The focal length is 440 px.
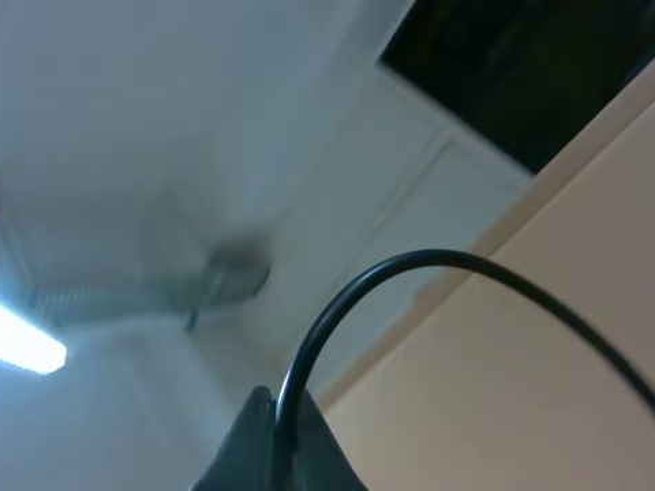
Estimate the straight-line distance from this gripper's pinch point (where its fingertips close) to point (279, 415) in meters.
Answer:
0.02

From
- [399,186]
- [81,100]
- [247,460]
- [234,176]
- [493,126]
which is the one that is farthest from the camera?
[234,176]

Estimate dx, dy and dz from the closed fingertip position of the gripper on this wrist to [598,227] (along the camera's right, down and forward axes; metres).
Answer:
(0.332, -0.057, 0.469)

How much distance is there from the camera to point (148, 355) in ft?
6.17

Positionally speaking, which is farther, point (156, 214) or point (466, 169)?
point (156, 214)

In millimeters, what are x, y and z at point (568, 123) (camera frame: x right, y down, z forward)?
(812, -415, 1585)

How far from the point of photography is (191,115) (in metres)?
1.77

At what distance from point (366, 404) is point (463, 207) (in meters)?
1.20

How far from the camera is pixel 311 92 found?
1.95 metres

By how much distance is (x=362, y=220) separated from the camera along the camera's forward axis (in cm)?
196.1

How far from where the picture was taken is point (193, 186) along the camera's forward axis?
210.8 centimetres

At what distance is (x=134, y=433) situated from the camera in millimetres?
1620

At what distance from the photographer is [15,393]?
144.9 cm

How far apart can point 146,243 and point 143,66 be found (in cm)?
89.2

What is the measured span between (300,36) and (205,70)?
1.433ft

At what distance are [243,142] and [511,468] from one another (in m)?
1.70

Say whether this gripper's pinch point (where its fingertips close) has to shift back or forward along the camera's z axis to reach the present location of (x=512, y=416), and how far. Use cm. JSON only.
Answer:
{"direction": "forward", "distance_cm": 50.6}

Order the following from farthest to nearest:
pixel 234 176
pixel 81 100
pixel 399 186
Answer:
pixel 234 176 → pixel 399 186 → pixel 81 100

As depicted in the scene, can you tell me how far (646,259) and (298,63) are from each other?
1.63 m

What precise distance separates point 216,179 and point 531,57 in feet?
4.47

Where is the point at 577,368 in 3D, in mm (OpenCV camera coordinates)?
(298, 148, 562)

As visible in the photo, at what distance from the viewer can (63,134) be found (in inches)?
58.58

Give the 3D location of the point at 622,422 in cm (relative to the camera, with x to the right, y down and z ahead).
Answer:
(33.0, 19.9, 53.2)

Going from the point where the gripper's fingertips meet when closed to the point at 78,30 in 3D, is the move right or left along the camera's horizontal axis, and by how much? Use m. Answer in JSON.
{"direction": "left", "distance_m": 0.746}

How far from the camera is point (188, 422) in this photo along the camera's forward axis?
1.79 meters

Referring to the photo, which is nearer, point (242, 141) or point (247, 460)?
point (247, 460)

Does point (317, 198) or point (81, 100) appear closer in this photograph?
point (81, 100)
